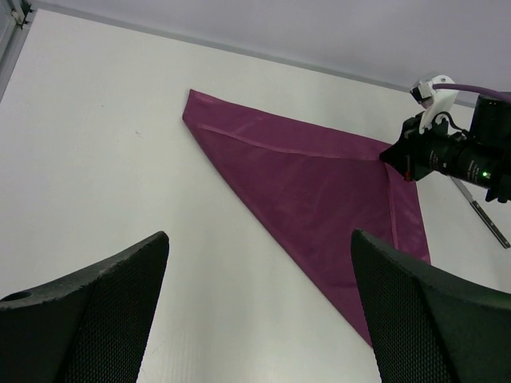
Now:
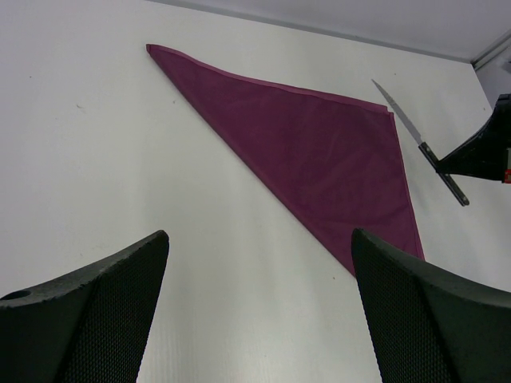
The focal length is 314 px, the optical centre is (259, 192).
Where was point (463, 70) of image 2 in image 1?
hidden
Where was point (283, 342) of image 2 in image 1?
[291, 360]
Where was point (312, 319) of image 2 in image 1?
[320, 342]
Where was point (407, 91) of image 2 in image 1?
hidden
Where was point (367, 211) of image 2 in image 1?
hidden
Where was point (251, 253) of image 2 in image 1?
[270, 274]
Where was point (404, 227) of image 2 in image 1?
hidden
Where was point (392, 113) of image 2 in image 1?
hidden
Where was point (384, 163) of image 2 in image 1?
[403, 203]
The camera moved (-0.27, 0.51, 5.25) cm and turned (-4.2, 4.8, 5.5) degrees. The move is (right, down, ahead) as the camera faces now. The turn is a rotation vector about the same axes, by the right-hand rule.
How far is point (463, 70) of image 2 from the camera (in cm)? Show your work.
Same point in image 1: hidden, so can't triangulate
Depth: about 80.0 cm
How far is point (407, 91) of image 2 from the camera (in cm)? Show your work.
Same point in image 1: hidden, so can't triangulate
Depth: about 68.9 cm
